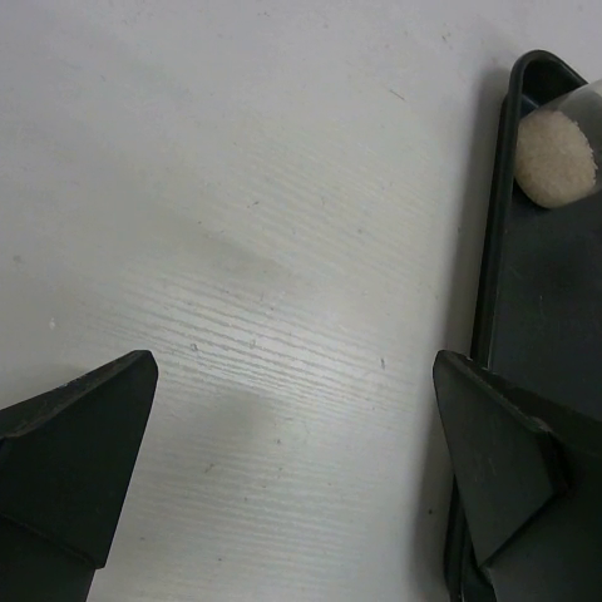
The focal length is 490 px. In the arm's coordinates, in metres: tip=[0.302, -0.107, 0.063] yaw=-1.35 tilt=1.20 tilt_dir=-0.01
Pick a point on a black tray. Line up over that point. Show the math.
Black tray: pixel (575, 325)
Spot straight below the gripper: (229, 378)
Offset right in the image ~ 0.229 m
Offset up in the image ~ 0.046 m
Image right, in the arm's axes = (cos(yaw), sin(yaw)) = (cos(-1.35), sin(-1.35)) = (0.219, -0.976)
Image up, in the arm's axes = (-sin(yaw), cos(yaw)) = (0.976, 0.219)
Move = offset right * image right + offset up * image up = 0.229 * (0.219, -0.976) + 0.046 * (0.976, 0.219) = (0.095, -0.213) m
New position = tip + move = (0.302, -0.107) + (0.095, -0.213) = (0.397, -0.320) m
Distance to move = sqrt(0.095**2 + (-0.213)**2) = 0.233 m
Lined up before moving (within 0.02 m)? 0.233 >= 0.02, so no
